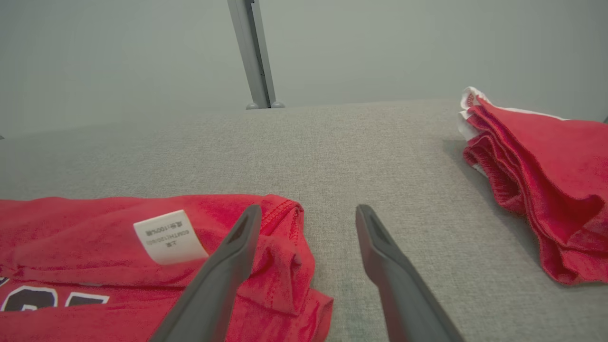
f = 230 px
Who's closer to the camera, the white label or the red cloth at column 70, row 245?
the white label

